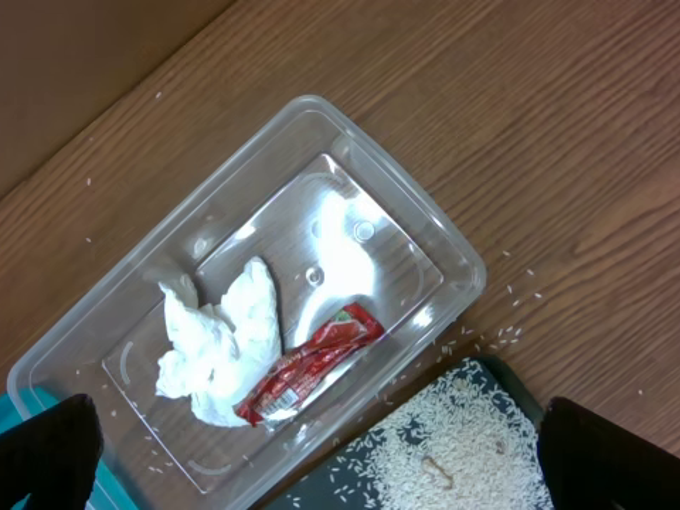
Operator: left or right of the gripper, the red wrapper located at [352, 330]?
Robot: right
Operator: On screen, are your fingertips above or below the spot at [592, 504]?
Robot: above
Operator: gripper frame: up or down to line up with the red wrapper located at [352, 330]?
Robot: down
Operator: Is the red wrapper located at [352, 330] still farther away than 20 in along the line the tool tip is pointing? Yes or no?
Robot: no
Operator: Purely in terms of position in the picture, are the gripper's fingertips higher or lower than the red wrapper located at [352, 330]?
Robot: lower
